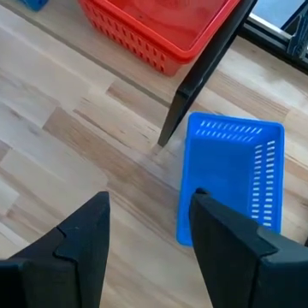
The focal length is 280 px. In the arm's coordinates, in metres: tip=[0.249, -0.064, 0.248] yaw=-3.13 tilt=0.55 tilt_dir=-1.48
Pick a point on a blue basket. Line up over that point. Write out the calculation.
Blue basket: pixel (233, 175)
Where the gripper would land: (143, 206)
Error right in the picture ≈ 0.120 m
Error up in the picture ≈ 0.042 m
Picture right, in the arm's axes = (cos(yaw), sin(yaw)) = (cos(-3.13), sin(-3.13)) = (-1.000, -0.012)
Picture up, in the arm's axes = (-sin(yaw), cos(yaw)) = (0.012, -1.000)
Move = error right × picture right + error up × picture up = 0.120 × (-1.000, -0.012) + 0.042 × (0.012, -1.000) = (-0.119, -0.043) m
New position = tip + move = (0.249, -0.064) + (-0.119, -0.043) = (0.130, -0.107) m
Length of the move = √((-0.119)² + (-0.043)²) = 0.127 m
Lined up before moving (within 0.02 m)? 0.127 ≥ 0.02, so no
